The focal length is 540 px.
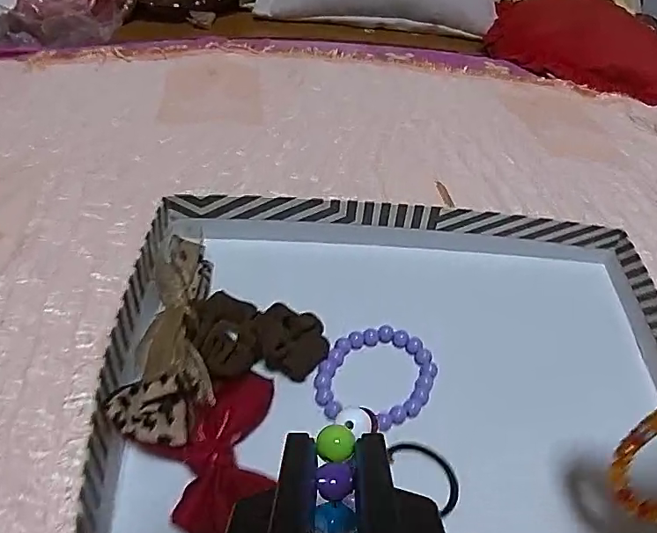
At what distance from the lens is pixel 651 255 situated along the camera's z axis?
1.329ft

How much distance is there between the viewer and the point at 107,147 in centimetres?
44.4

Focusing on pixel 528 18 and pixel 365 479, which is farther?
pixel 528 18

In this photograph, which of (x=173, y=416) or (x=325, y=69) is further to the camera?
(x=325, y=69)

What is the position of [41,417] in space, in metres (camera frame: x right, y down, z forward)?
(-0.157, 0.079, 0.257)

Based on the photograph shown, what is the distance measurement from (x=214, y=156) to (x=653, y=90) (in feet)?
1.936

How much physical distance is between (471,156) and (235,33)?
471mm

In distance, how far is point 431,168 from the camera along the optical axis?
18.01 inches

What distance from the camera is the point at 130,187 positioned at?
40.5cm

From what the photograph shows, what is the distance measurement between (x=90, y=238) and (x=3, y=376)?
123 millimetres

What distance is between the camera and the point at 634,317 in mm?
334

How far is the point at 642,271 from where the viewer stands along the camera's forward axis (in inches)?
13.02

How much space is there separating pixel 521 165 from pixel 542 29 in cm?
39.4

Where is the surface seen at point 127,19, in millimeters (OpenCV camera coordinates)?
(-327, -408, 777)

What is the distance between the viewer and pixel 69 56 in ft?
1.906

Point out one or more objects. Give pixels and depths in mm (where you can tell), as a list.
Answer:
- red bow [221, 456]: 236 mm
- purple bead bracelet [378, 377]
- multicoloured bead bracelet [335, 487]
- striped-rim white tray [646, 285]: 324 mm

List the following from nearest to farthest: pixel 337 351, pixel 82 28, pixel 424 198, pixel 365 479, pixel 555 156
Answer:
1. pixel 365 479
2. pixel 337 351
3. pixel 424 198
4. pixel 555 156
5. pixel 82 28

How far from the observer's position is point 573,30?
0.699 meters
